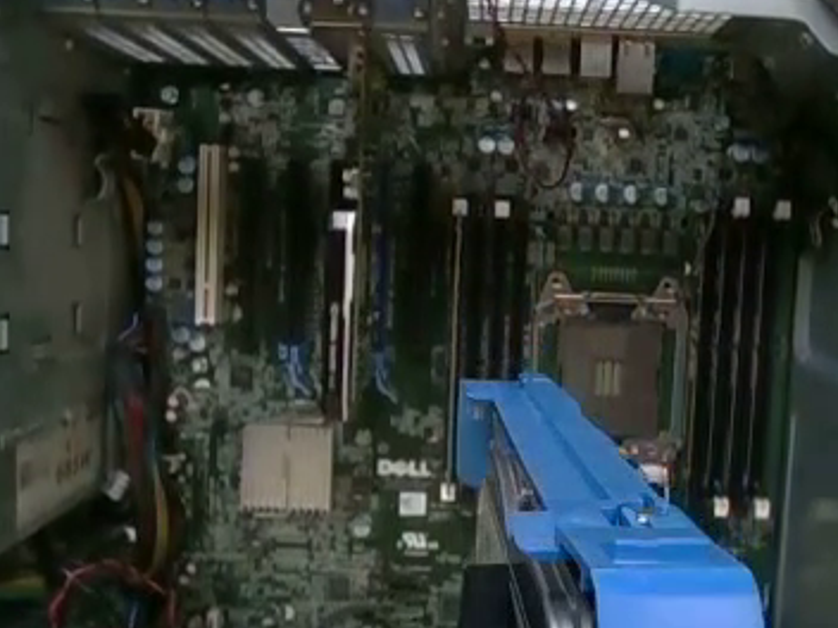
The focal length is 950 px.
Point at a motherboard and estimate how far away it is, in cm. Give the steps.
Location: (305, 353)
Edges: (170, 363), (762, 328)
Size in pixels = sqrt((762 - 170)^2 + (363 - 328)^2) = 593 px
Real size ≈ 29.9 cm
Depth = focal length * real size / size in pixels = 950 * 29.9 / 593 = 47.9 cm
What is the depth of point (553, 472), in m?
0.169
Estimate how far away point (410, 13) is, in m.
0.344
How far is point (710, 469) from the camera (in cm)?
48.2
